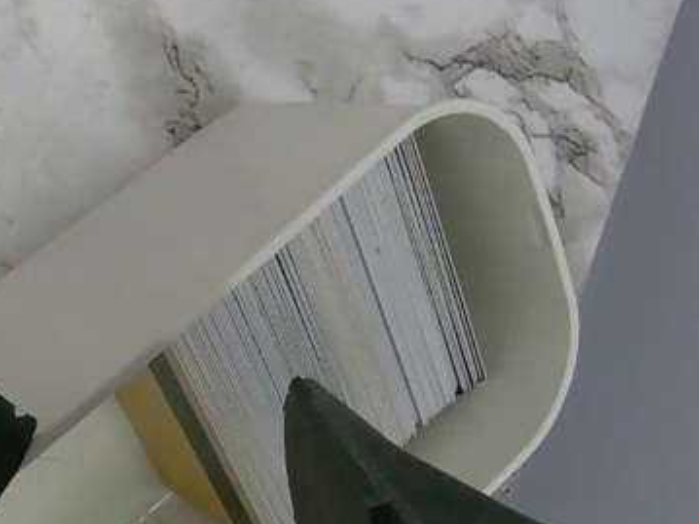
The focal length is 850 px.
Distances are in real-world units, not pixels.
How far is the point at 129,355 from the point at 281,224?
4.1 cm

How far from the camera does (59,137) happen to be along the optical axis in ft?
0.699

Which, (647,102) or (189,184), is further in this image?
(647,102)

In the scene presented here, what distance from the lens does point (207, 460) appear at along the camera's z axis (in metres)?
0.219

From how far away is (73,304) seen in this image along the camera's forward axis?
17.8 cm

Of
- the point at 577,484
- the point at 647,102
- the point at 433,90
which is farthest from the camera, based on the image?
the point at 577,484

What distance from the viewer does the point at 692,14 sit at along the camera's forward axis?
394 mm

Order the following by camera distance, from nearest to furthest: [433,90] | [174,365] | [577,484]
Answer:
[174,365] → [433,90] → [577,484]

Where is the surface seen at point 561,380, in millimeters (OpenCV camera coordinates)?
(55, 32, 244)

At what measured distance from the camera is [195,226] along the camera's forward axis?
7.38 inches

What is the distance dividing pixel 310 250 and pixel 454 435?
74 millimetres

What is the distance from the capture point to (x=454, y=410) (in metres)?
0.253

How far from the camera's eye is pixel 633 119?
1.245 ft

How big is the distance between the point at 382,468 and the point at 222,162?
12.7 cm

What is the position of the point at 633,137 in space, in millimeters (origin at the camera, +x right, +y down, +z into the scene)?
(114, -51, 383)

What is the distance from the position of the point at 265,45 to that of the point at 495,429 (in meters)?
0.127

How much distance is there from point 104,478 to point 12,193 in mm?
88

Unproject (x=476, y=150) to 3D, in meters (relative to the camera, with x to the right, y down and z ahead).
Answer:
(0.030, -0.027, 0.222)

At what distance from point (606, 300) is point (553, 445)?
0.071 meters

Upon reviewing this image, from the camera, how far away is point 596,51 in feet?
1.164

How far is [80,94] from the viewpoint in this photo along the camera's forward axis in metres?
0.215

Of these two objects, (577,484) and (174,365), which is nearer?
(174,365)

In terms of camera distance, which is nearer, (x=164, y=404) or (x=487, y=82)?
(x=164, y=404)
